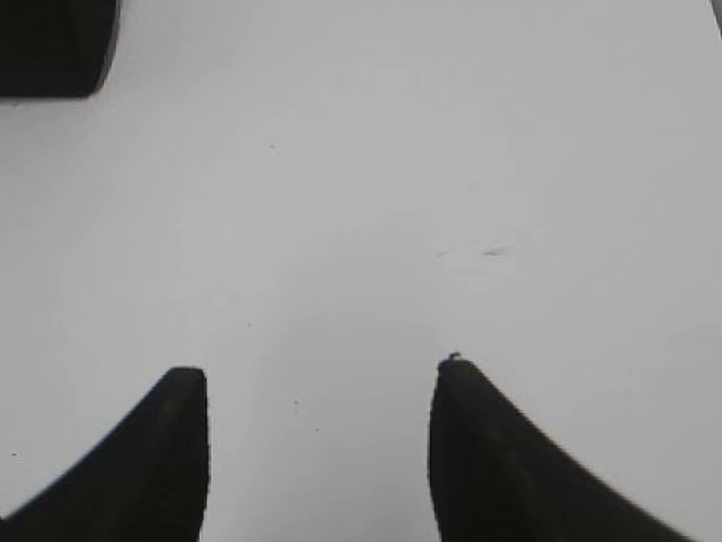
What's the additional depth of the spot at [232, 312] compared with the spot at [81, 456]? Approximately 45 millimetres.
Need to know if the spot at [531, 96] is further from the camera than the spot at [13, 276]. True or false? True.
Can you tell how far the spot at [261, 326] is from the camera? Approximately 339 millimetres.
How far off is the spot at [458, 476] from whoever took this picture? Approximately 103 millimetres.
